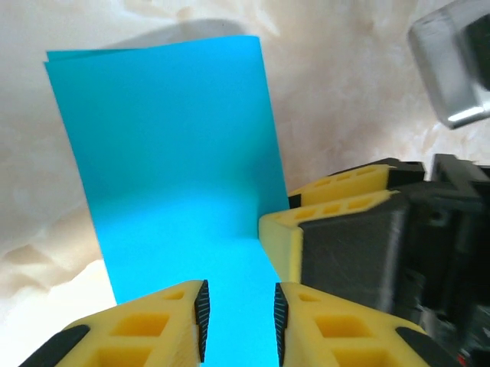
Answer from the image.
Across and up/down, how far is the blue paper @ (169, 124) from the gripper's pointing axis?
left 3.3 centimetres and up 3.8 centimetres
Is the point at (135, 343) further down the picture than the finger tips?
yes
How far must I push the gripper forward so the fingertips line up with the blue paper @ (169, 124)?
6.4 centimetres
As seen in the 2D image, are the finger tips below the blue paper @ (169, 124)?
yes
